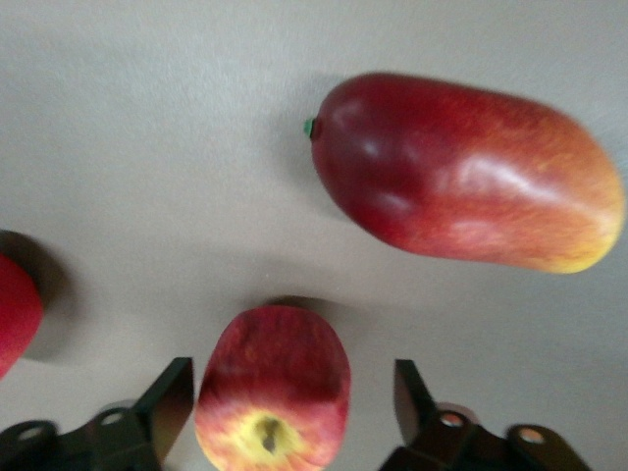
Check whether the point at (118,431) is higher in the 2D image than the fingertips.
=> nope
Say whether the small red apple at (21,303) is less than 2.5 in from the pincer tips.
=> nope
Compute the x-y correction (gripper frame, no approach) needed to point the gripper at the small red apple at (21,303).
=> left: 5.3 in, up: 1.2 in
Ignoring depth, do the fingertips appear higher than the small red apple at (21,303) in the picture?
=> nope
